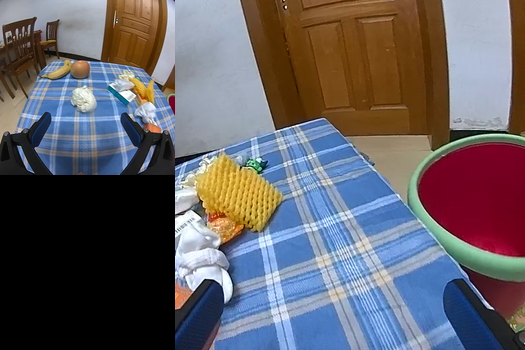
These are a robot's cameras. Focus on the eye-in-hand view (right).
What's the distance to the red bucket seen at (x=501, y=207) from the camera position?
43 cm
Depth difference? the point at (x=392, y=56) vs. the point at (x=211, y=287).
133 cm
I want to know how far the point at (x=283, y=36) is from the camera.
142 cm
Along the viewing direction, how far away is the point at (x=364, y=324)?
17 cm
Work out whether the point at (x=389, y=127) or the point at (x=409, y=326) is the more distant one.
The point at (x=389, y=127)
